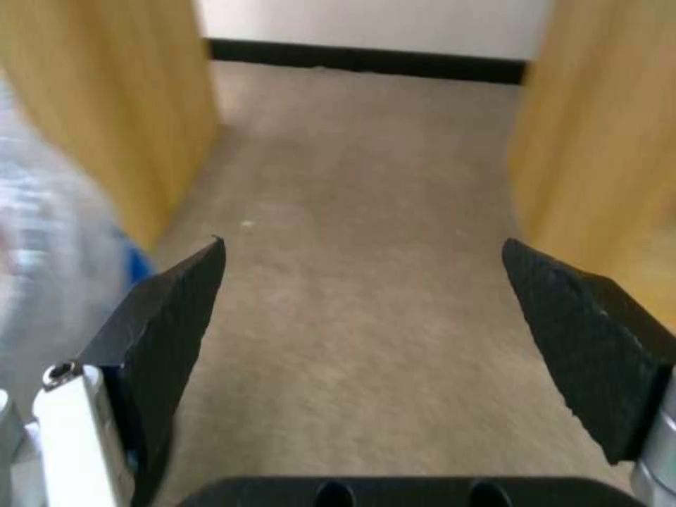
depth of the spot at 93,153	18.2 inches
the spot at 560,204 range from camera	18.0 inches
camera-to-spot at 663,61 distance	11.7 inches
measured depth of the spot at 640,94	12.7 inches
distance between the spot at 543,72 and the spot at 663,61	10.2 inches
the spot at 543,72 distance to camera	21.1 inches
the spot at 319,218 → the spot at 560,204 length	15.0 inches
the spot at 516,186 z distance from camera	24.2 inches
